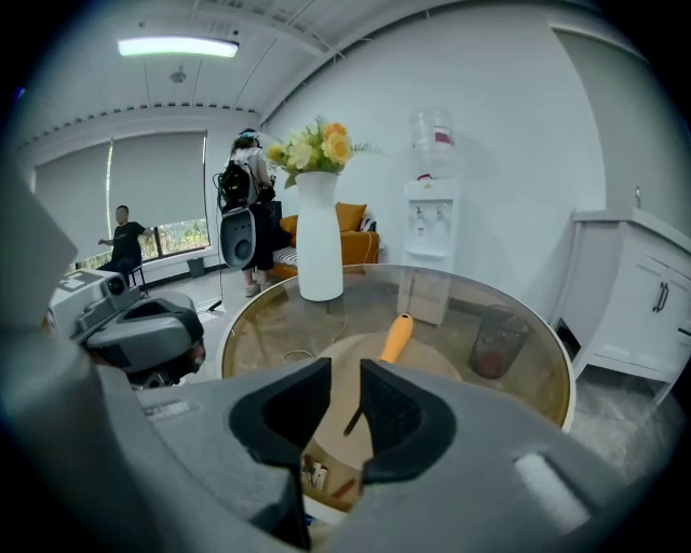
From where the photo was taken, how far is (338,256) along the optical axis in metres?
0.316

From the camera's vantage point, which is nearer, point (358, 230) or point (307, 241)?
point (307, 241)

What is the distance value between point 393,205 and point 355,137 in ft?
2.664

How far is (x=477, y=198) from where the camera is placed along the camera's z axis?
2.669 feet

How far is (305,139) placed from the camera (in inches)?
8.84

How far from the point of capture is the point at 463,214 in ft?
2.966

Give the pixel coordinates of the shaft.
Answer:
[353,420]

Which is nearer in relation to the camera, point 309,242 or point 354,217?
point 309,242

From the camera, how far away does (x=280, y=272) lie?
135.6 cm

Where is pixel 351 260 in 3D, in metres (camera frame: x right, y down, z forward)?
(0.034, -0.125, 1.209)

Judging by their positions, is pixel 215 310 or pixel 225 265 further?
pixel 225 265

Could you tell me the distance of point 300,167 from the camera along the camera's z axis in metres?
0.238

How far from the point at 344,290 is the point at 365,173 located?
54.51 inches

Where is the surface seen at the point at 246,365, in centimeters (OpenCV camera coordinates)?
(-12.5, 11.0, 17.1)

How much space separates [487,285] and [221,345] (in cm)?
61.9

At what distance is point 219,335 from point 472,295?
4.191 ft

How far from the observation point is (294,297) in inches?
13.61

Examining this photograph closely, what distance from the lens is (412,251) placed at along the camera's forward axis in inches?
35.81
